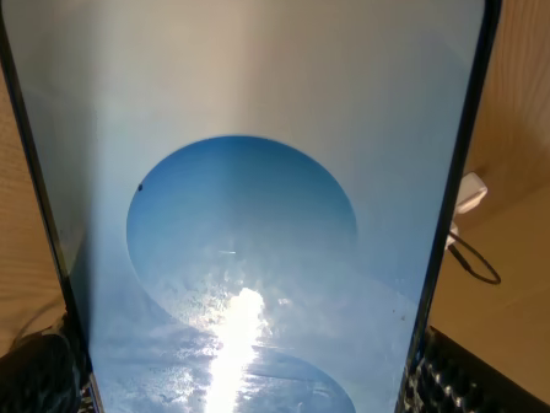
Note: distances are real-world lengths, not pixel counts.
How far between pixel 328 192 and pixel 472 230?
91.6 cm

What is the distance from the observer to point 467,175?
0.506 metres

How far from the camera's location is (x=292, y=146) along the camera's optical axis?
2.75 inches

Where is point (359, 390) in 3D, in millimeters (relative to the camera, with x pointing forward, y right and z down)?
(93, 19, 42)

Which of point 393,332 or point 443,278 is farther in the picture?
point 443,278

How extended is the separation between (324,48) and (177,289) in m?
0.053

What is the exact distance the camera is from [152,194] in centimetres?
7.3

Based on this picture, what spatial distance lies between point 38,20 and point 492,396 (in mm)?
99

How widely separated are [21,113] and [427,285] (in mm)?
83

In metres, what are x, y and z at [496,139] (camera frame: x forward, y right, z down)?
(0.439, 0.236, -0.072)

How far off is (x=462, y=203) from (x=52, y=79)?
520mm

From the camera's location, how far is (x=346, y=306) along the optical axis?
0.084 meters

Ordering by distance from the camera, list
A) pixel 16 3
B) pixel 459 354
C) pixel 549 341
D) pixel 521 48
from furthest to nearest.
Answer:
pixel 549 341 > pixel 521 48 > pixel 459 354 > pixel 16 3

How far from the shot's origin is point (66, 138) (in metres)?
0.068

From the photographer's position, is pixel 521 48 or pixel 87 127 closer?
pixel 87 127

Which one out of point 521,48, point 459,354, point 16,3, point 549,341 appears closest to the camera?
point 16,3

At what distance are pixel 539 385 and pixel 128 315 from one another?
932 mm

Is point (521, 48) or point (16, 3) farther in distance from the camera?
point (521, 48)

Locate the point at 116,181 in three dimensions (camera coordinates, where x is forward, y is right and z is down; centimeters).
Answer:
(7.2, -2.9, -0.5)

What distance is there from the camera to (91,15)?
0.060 meters

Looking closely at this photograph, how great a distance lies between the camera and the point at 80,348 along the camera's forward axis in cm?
8.7

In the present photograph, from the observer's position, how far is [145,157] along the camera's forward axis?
70 mm

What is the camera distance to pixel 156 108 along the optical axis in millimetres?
67
